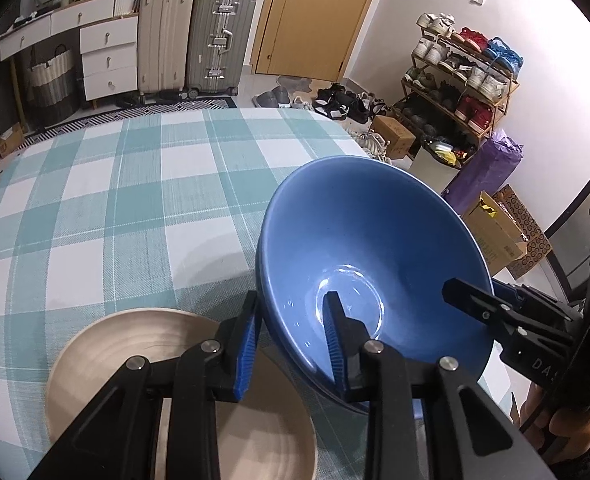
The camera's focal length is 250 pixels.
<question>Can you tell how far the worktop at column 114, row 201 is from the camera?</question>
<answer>29.6 centimeters</answer>
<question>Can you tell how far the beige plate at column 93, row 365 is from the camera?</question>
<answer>14.7 centimeters</answer>
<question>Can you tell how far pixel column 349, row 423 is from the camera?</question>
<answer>20.0 centimeters</answer>
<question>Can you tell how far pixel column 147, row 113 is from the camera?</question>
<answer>141.5 centimeters</answer>
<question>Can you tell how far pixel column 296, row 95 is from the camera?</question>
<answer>210.8 centimeters</answer>
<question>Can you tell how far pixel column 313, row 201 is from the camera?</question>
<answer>16.6 centimeters</answer>
